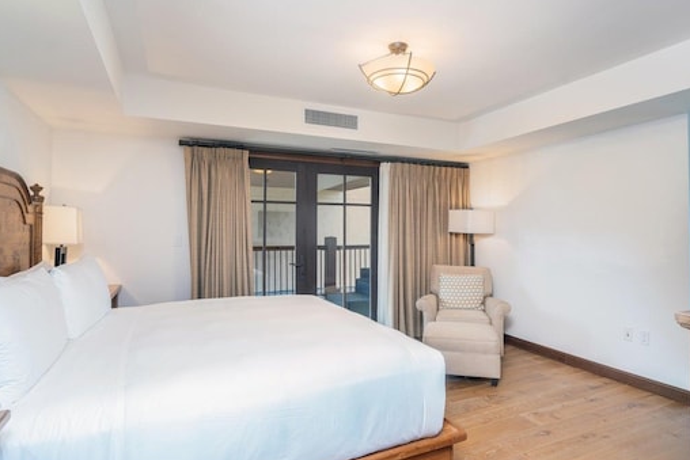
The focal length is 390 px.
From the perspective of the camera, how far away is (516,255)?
444cm

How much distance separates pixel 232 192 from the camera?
12.7 ft

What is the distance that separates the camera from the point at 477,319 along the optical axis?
3.78 metres

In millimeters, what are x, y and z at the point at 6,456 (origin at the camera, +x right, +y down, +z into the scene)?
(-1026, 686, 1239)

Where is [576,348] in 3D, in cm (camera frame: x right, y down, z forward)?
(224, 114, 376)

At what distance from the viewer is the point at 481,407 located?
2.92m

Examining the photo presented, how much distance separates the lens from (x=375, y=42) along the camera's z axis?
8.25ft

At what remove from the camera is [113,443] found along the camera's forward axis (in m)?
1.34

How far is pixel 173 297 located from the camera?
3.87m

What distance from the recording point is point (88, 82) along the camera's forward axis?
2.46 meters

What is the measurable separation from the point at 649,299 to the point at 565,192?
1.20 m

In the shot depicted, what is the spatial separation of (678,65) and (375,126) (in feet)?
7.88

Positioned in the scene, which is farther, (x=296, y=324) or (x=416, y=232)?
(x=416, y=232)

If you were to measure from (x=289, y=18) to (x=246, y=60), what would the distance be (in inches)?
27.2

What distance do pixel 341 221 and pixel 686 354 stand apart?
3.28 meters

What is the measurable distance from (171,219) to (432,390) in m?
3.05

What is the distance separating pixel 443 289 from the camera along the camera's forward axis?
4210mm

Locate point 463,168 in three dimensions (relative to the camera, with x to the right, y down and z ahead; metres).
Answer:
(1.56, -0.80, 5.06)

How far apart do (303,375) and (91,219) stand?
299 centimetres

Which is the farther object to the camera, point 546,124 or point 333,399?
point 546,124

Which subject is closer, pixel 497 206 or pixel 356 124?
pixel 356 124

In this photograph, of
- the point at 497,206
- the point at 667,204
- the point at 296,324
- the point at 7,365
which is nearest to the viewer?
the point at 7,365

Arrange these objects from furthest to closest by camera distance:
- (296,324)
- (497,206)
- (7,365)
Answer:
(497,206) > (296,324) > (7,365)
